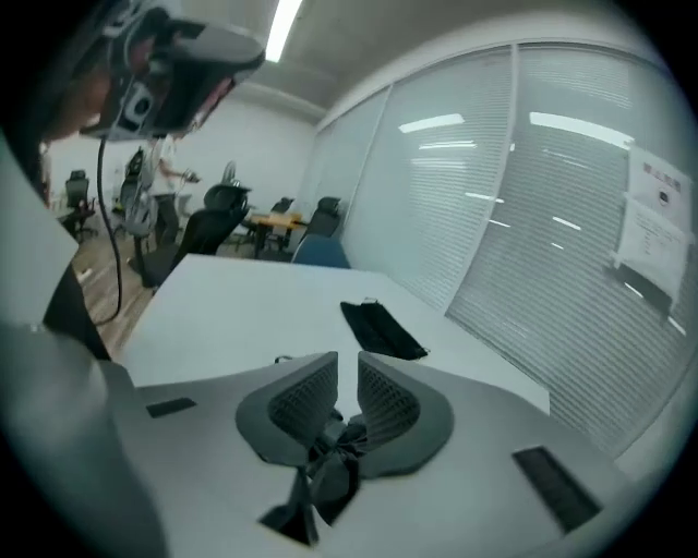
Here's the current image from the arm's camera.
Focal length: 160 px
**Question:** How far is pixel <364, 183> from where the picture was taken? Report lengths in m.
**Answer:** Roughly 1.23 meters from the viewpoint.

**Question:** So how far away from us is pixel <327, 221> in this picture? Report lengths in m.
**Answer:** Depth: 1.47 meters.

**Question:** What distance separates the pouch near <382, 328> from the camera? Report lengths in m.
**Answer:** I'd say 0.46 meters.

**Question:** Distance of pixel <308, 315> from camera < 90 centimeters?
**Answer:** Yes

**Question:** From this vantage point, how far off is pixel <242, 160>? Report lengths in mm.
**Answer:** Estimated at 2455 millimeters.

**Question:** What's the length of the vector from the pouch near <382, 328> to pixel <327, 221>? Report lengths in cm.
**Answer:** That's roughly 123 centimeters.

